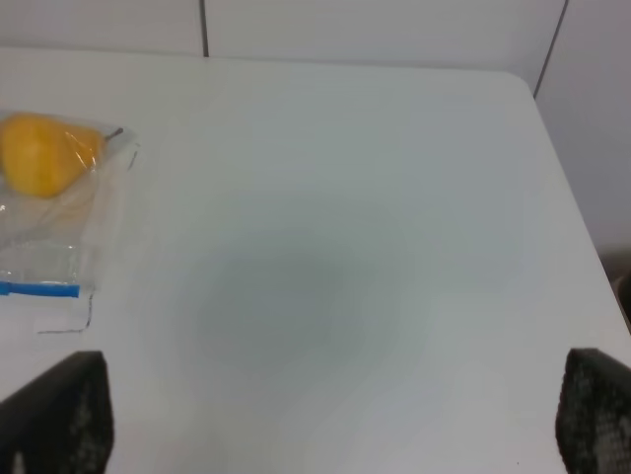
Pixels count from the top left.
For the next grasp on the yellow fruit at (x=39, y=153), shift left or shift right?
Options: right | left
left
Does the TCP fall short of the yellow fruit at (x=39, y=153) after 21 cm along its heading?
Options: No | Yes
Yes
